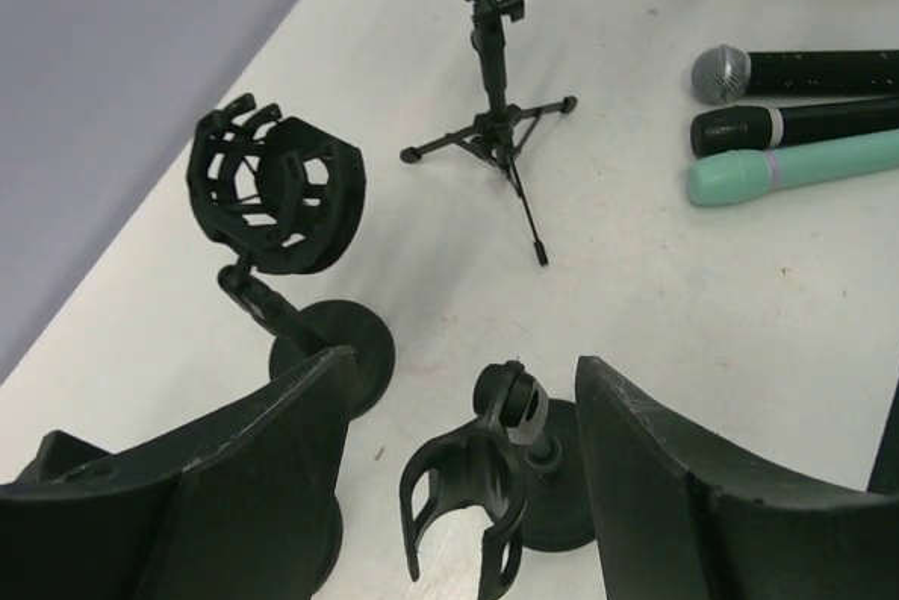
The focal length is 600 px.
In which horizontal direction in the image should the gripper be moved to increase its clearance from the stand at (512,461)?
=> left
compared to the stand at (512,461), is the small tripod at (486,138) farther from or closer to the camera?
=> farther
Moving the small tripod at (486,138) toward the stand at (512,461): up or down, as seen in the picture?
=> down
